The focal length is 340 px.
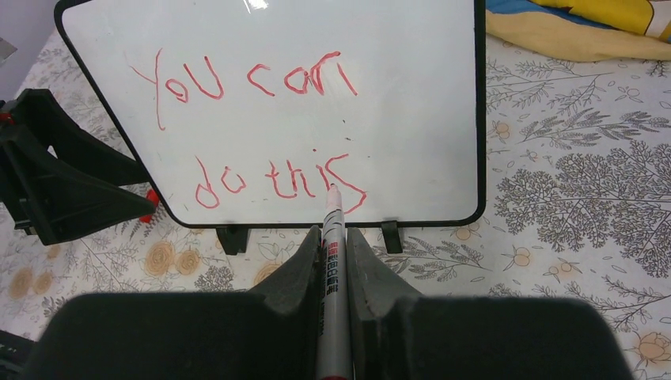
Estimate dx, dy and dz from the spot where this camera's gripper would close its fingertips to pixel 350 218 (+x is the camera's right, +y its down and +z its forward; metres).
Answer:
(0.011, 0.002, 0.142)

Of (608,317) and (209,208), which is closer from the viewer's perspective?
(608,317)

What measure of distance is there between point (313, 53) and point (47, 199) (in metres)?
0.24

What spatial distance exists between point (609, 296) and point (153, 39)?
14.70 inches

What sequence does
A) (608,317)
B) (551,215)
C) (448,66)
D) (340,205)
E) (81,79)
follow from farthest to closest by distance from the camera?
(81,79)
(551,215)
(608,317)
(448,66)
(340,205)

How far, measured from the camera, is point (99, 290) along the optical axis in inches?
15.19

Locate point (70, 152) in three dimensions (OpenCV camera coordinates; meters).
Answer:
(-0.260, -0.040, 0.328)

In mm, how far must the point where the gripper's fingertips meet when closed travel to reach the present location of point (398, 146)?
116

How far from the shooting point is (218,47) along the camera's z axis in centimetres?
23.3

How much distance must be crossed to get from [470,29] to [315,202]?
169 mm

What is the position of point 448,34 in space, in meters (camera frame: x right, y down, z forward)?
(0.063, -0.091, 0.195)

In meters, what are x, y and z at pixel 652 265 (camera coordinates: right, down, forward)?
(0.222, 0.051, 0.240)

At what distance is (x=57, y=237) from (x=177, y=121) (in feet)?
0.46

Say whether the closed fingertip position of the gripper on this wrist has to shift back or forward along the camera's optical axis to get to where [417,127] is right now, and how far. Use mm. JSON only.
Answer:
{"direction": "forward", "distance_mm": 82}

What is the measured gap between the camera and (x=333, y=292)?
0.10m

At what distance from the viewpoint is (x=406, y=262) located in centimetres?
29.3

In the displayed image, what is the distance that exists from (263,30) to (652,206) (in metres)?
0.31

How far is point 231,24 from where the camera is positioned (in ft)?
0.73

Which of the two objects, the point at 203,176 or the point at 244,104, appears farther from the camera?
the point at 203,176

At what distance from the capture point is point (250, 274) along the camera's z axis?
0.34m

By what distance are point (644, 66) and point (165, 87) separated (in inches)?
15.69

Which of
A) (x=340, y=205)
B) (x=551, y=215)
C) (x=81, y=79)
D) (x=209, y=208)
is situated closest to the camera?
(x=340, y=205)

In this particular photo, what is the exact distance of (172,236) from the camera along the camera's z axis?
0.38 metres

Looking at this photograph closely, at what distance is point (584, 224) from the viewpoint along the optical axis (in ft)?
0.86

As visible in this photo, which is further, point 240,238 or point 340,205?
point 240,238

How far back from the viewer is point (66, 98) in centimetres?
55.7

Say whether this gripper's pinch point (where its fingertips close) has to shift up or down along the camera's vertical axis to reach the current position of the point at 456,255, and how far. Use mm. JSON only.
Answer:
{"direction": "down", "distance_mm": 33}
